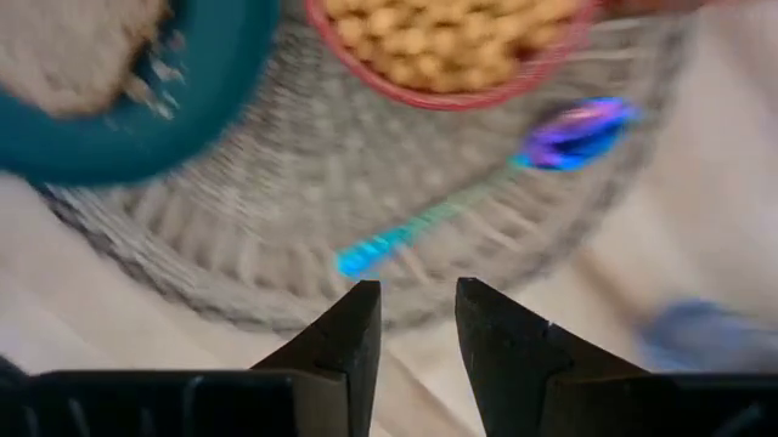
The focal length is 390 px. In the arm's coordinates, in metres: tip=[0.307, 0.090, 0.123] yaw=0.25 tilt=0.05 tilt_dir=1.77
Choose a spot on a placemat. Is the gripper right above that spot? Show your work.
Placemat: pixel (280, 230)
Where the gripper would land: (404, 189)
Offset right in the image ~ -0.073 m
Offset up in the image ~ -0.025 m
Image right, in the arm's axes = (cos(yaw), sin(yaw)) = (cos(0.25), sin(0.25)) = (0.969, 0.247)
Image up, in the arm's axes = (-sin(yaw), cos(yaw)) = (-0.247, 0.969)
Move = offset right * image right + offset up * image up = -0.073 * (0.969, 0.247) + (-0.025) * (-0.247, 0.969) = (-0.065, -0.042) m
New position = tip + move = (0.307, 0.090) + (-0.065, -0.042) = (0.242, 0.048) m
Distance to move = sqrt((-0.065)**2 + (-0.042)**2) = 0.077 m
Lined up (within 0.02 m)? 0.077 >= 0.02, so no
